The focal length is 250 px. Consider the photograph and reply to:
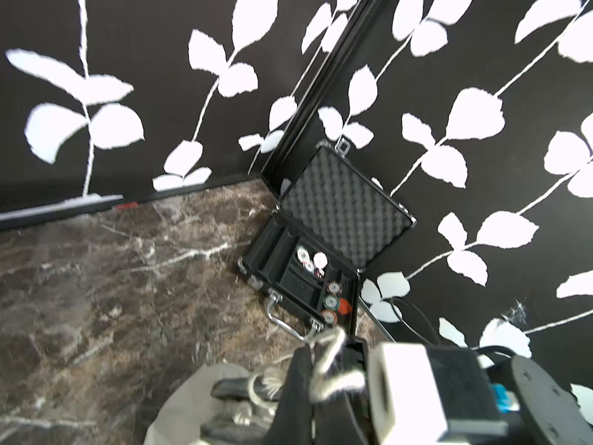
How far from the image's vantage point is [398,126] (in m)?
0.582

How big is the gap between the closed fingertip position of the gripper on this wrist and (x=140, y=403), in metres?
0.370

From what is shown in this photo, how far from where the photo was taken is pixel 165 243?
0.495 metres

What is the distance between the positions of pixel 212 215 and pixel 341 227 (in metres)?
0.324

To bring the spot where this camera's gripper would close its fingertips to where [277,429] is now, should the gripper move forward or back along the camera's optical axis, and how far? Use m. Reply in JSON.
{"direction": "back", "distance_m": 0.035}

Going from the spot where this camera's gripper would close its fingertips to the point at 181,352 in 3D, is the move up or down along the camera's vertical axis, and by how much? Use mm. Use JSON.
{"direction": "down", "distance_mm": 139}

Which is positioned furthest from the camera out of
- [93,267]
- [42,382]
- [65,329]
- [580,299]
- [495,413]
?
[580,299]

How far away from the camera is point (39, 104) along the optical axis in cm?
32.9

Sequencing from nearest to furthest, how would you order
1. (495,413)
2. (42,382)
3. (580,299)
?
(495,413) < (42,382) < (580,299)

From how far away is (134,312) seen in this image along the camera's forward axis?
405 mm

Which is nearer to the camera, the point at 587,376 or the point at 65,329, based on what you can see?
the point at 65,329

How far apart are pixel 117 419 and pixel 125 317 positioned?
120 mm

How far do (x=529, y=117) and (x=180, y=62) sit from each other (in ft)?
2.058

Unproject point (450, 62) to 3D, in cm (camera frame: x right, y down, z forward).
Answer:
(32.2, -31.2, 49.0)

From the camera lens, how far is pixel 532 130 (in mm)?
441

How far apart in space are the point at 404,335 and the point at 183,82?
0.790m

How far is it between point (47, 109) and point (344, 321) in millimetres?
609

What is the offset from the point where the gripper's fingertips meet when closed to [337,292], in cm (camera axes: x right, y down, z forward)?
(9.7, 11.6, 52.8)

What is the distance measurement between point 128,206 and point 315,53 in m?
0.509

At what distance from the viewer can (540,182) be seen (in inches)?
17.82

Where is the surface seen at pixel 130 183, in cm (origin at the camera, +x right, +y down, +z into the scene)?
(-32.9, -7.4, 52.1)

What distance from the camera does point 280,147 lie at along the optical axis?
77.8 cm

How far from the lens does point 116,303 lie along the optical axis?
0.398 meters

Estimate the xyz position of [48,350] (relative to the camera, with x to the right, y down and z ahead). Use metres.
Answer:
(-0.305, 0.148, 0.334)

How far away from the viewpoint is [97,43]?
1.039ft

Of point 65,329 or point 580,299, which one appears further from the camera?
point 580,299

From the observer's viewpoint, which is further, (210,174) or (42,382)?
(210,174)
